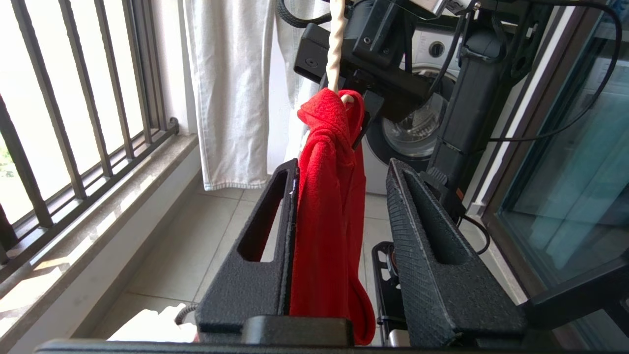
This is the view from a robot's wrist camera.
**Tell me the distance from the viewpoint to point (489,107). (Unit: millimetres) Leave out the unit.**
417

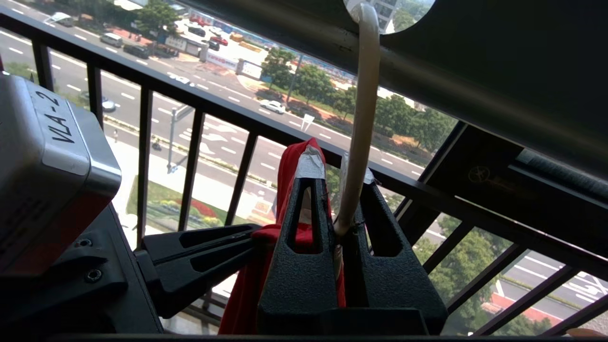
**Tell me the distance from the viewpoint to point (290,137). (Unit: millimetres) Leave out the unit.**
538

